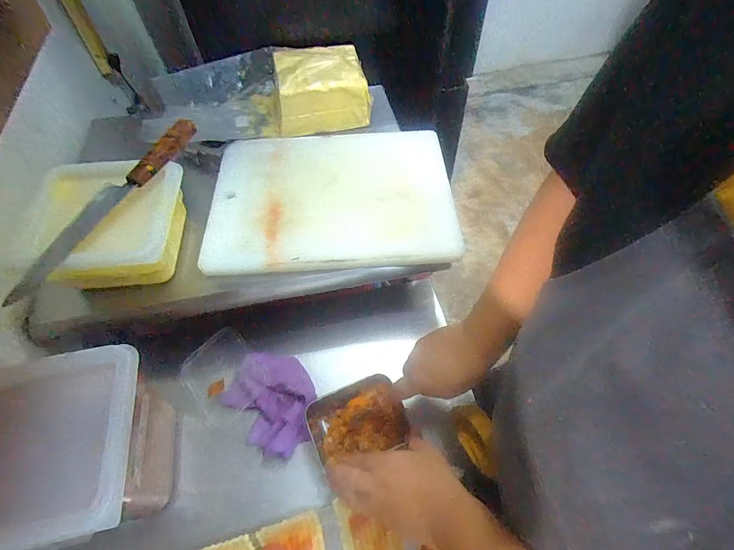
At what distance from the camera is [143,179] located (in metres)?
0.53

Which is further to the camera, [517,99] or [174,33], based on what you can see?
[517,99]

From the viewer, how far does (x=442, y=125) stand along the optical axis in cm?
100.8

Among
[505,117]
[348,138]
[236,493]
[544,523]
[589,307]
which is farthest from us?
[505,117]

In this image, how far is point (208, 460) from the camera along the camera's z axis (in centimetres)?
56.9

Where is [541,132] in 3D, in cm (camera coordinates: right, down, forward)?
(91.5, -74.7, 199.9)

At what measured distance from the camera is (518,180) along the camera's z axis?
5.907 feet

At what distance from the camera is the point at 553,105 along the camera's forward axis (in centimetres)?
209.7

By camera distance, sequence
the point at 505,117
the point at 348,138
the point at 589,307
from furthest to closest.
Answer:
the point at 505,117, the point at 348,138, the point at 589,307

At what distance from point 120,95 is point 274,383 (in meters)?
0.80

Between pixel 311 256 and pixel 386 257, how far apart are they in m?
0.11

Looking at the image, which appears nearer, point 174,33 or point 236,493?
point 236,493

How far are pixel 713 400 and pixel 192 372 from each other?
1.996ft

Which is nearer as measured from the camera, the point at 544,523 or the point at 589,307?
the point at 589,307

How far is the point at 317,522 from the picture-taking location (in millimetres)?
507

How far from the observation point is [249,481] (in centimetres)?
54.4

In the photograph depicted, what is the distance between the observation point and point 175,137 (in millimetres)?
556

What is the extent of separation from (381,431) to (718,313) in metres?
0.46

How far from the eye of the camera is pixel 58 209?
1.770ft

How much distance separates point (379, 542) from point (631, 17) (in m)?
2.72

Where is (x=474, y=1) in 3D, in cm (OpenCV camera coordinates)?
(22.1, -56.4, 78.6)

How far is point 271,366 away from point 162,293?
0.19 meters

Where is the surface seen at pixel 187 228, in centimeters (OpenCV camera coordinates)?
(-28.3, -7.3, 59.9)
